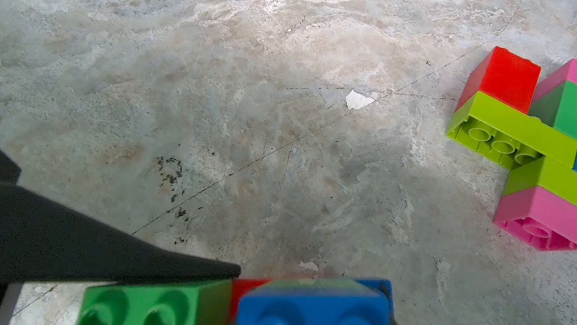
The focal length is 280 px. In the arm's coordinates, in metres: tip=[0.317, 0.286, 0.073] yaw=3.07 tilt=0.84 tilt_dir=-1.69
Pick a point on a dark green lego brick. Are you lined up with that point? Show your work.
Dark green lego brick: pixel (569, 109)
Spot straight below the gripper: (307, 303)
Error right in the picture: about 0.174 m
Error up in the picture: about 0.102 m
Picture right, in the arm's axes = (cos(yaw), sin(yaw)) = (cos(3.07), sin(3.07)) = (-0.997, 0.072)
Picture up, in the arm's axes = (-sin(yaw), cos(yaw)) = (-0.072, -0.997)
Move = error right * picture right + error up * picture up = 0.174 * (-0.997, 0.072) + 0.102 * (-0.072, -0.997) = (-0.181, -0.089) m
New position = tip + move = (0.317, 0.286) + (-0.181, -0.089) = (0.136, 0.197) m
Distance to move = sqrt((-0.181)^2 + (-0.089)^2) = 0.202 m
Lined up (within 0.02 m)? 0.202 >= 0.02, so no
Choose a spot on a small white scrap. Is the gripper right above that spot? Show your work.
Small white scrap: pixel (358, 100)
Spot straight below the gripper: (307, 303)
Error right in the picture: about 0.042 m
Error up in the picture: about 0.120 m
Picture right, in the arm's axes = (cos(yaw), sin(yaw)) = (cos(3.07), sin(3.07)) = (-0.997, 0.072)
Picture up, in the arm's axes = (-sin(yaw), cos(yaw)) = (-0.072, -0.997)
Move = error right * picture right + error up * picture up = 0.042 * (-0.997, 0.072) + 0.120 * (-0.072, -0.997) = (-0.051, -0.117) m
New position = tip + move = (0.317, 0.286) + (-0.051, -0.117) = (0.266, 0.169) m
Distance to move = sqrt((-0.051)^2 + (-0.117)^2) = 0.128 m
Lined up (within 0.02 m)? 0.128 >= 0.02, so no
